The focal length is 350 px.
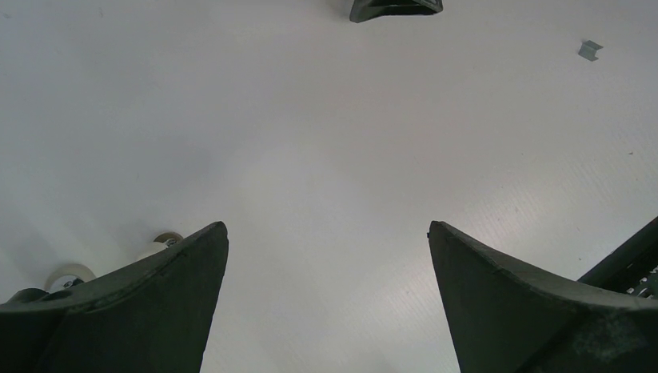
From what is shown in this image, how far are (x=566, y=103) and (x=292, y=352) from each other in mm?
352

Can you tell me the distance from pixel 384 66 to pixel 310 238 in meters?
0.171

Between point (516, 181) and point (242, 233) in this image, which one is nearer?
point (242, 233)

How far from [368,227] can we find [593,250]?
0.229 m

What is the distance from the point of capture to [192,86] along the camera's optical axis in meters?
0.299

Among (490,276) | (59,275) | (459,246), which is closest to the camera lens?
(490,276)

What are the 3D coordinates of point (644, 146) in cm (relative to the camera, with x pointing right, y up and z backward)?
(31.9, 4.0, -34.2)

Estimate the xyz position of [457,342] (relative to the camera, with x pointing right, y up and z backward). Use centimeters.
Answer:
(4.4, -5.4, -11.7)

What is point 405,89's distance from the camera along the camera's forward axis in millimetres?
318

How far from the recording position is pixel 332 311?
308 mm

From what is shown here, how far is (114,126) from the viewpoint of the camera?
29.2 cm

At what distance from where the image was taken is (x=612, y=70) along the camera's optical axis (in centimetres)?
33.9

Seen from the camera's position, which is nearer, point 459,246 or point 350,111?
point 459,246

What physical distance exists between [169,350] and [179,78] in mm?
260

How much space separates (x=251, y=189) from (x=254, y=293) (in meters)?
0.091

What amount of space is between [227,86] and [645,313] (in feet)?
1.006

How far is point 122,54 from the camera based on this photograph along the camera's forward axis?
294 mm

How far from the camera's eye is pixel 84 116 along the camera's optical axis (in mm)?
290

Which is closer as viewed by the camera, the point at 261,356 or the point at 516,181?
the point at 261,356

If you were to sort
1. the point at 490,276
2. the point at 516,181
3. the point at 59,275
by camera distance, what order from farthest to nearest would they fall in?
the point at 516,181, the point at 59,275, the point at 490,276

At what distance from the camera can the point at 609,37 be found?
0.339 metres

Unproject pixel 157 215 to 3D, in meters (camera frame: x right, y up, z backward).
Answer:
(-0.146, -0.025, -0.294)

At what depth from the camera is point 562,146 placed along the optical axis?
0.333 m
